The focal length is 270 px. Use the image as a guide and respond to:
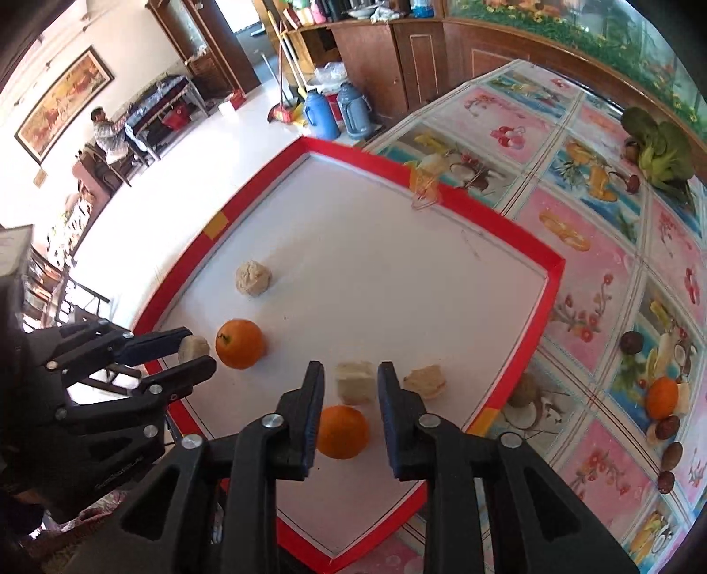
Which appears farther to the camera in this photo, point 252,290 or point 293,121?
point 293,121

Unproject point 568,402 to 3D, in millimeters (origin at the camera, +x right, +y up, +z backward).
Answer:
(149, -71, -131)

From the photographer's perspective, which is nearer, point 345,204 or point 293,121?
point 345,204

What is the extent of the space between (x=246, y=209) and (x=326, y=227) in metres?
0.088

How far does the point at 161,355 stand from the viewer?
0.151 meters

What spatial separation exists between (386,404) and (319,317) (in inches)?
4.22

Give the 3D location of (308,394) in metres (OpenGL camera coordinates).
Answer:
(-0.015, -0.035, -0.094)

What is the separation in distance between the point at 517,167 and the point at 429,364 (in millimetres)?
216

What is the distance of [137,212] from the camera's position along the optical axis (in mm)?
1951

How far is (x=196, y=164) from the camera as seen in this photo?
191.2 cm

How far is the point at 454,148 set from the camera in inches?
9.26

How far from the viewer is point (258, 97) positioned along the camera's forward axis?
2.279 meters

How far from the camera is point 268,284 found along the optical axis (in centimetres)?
20.7

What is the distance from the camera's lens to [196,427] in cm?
16.8

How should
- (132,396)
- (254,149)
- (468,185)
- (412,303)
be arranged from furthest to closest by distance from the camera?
(254,149)
(468,185)
(412,303)
(132,396)

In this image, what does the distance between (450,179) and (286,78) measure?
214.9cm

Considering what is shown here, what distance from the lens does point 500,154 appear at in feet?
0.735
